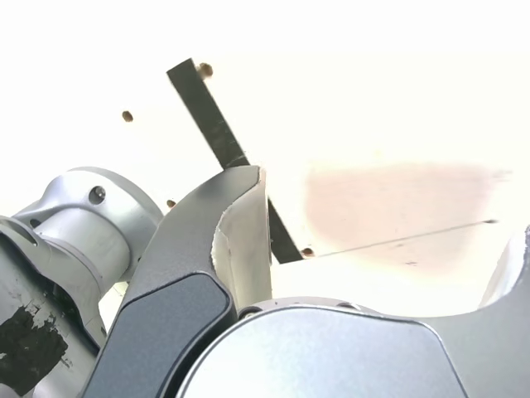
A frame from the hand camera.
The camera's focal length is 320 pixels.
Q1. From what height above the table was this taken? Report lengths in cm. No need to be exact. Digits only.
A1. 17

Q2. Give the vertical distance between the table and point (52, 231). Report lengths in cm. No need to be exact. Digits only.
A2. 5

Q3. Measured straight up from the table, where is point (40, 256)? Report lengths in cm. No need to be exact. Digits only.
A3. 7

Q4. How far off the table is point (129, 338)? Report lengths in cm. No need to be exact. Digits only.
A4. 14

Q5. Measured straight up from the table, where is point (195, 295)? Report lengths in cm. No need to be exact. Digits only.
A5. 13

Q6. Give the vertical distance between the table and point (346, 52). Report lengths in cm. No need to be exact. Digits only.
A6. 0

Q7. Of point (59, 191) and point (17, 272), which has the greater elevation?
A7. point (17, 272)

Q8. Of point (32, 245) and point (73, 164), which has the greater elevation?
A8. point (32, 245)

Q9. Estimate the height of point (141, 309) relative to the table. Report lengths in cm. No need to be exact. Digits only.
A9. 14

